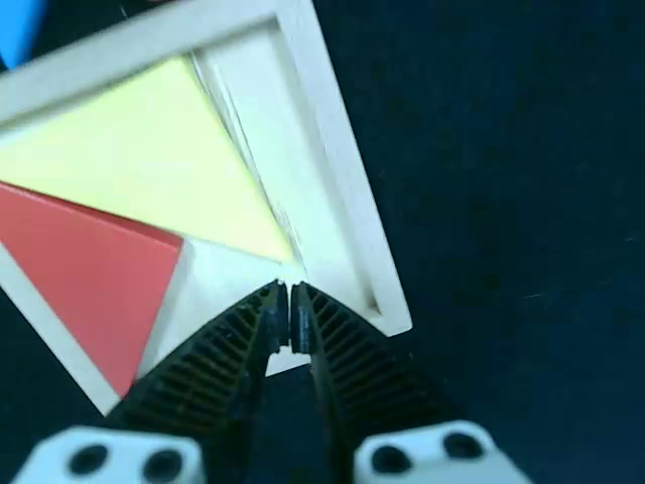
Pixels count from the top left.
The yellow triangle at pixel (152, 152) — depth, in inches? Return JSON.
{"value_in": 5.6}
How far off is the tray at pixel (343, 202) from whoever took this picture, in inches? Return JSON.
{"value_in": 6.2}
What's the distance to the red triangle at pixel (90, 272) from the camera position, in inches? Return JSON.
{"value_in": 6.1}
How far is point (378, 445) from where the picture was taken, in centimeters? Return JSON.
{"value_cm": 7.5}
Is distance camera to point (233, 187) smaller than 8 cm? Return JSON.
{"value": false}
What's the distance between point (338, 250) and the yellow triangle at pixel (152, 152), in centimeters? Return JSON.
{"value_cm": 7.0}
